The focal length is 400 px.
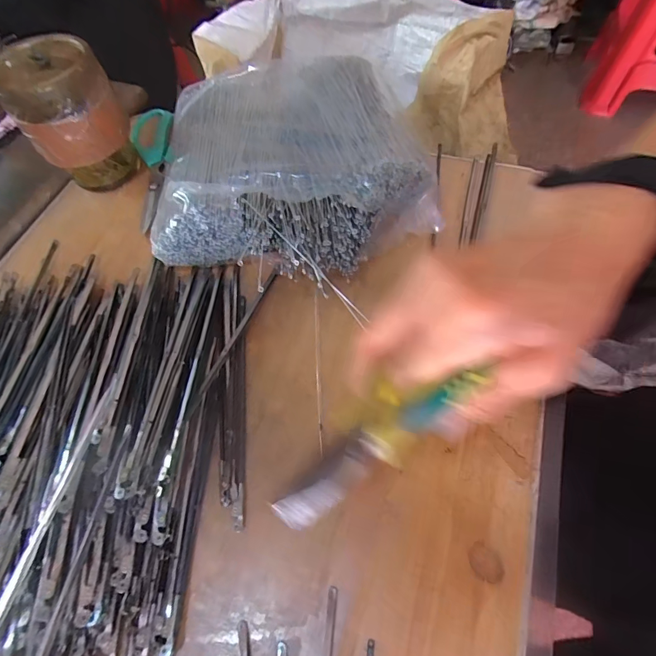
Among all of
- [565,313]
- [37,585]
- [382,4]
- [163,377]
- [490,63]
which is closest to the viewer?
[565,313]

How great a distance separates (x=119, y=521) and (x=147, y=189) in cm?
30.1

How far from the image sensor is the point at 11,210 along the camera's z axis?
0.391 metres

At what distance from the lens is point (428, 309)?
7.15 inches

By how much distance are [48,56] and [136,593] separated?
410 mm

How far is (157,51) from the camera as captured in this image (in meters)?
0.793

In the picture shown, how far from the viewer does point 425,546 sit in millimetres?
236

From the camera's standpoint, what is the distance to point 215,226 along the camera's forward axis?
0.299m

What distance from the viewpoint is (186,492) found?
25.1 centimetres

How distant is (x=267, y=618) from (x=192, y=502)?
0.256ft

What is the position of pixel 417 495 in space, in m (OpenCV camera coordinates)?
(0.055, 0.104, 0.248)

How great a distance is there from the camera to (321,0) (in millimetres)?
448

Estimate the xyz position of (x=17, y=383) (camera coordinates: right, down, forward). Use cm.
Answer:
(-22.0, 3.9, 28.4)

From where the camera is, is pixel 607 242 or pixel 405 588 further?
pixel 405 588

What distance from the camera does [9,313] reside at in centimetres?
32.6

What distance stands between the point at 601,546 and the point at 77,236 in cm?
54.3

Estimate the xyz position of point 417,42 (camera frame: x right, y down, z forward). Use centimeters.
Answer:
(9.9, -31.6, 44.3)

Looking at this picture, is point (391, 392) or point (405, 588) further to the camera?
point (405, 588)

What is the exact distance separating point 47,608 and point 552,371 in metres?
0.268

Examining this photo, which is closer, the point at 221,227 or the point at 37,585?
the point at 37,585

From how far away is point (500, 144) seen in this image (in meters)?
0.415

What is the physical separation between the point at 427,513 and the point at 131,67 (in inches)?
36.85

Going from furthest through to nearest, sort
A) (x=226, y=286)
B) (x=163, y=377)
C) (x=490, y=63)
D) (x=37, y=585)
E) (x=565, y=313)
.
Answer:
1. (x=490, y=63)
2. (x=226, y=286)
3. (x=163, y=377)
4. (x=37, y=585)
5. (x=565, y=313)
